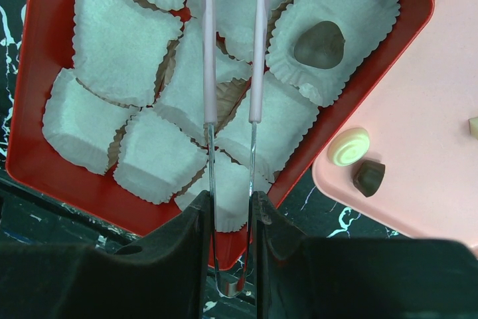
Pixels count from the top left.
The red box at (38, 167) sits 7.5 in from the gripper's fingertips.
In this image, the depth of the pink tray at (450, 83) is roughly 8.8 in.
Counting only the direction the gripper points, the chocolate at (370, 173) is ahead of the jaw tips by 2.6 in.
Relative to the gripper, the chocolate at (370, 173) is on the right.
